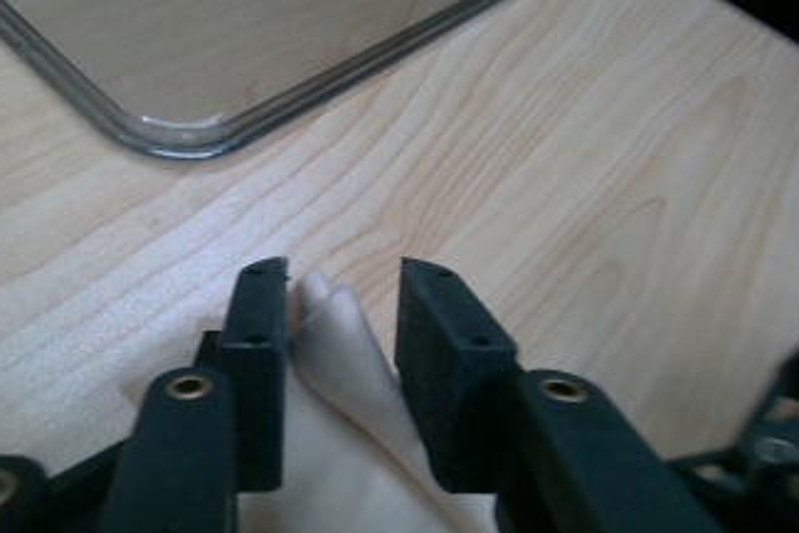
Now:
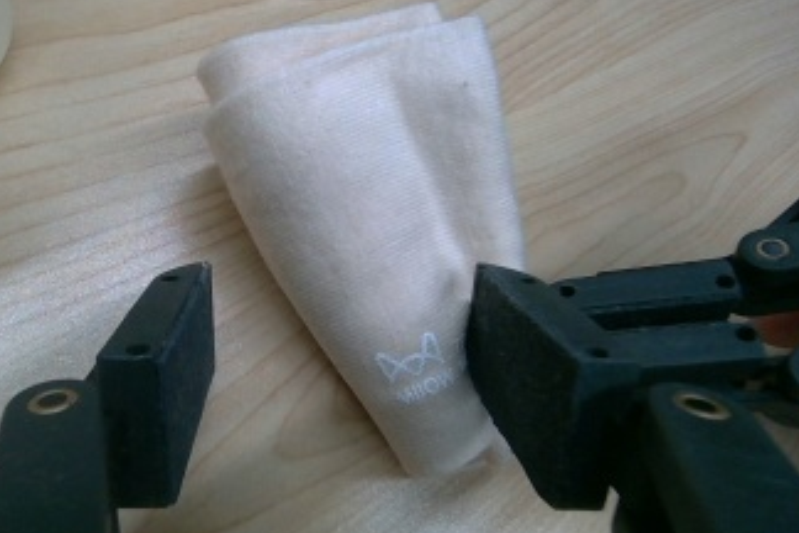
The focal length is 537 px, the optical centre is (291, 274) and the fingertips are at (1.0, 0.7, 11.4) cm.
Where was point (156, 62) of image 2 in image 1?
[68, 300]
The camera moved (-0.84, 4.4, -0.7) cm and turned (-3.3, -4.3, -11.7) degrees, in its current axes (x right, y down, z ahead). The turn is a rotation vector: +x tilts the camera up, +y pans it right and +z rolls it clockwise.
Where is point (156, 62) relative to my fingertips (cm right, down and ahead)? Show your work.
Match in image 1: (68, 300)
Lens distortion: small
Without the rotation = (68, 300) rotated by (3.3, 4.3, 11.7) degrees = (116, 228)
Parallax in y = 228 − 62 = 166 px
Pixels from centre = 228 − 274 = -46 px
Depth = (focal length × move down − pixels from centre × move ahead) ÷ parallax = (537 × 4.4 − (-46) × (-0.7)) ÷ 166 = (2362.8 − 32.2) ÷ 166 = 2330.6 ÷ 166 = 14.0 cm
Right of the camera = (x − centre x) × depth ÷ focal length = (156 − 291) × 14.0 ÷ 537 = -3.5 cm
Down from the camera = (y − centre y) × depth ÷ focal length = (62 − 274) × 14.0 ÷ 537 = -5.5 cm
From the fingertips = (right, down, depth) − fingertips = (-3.5, -5.5, 14.0) − (1.0, 0.7, 11.4) = (-4.5, -6.2, 2.6) cm
Between the fingers? no
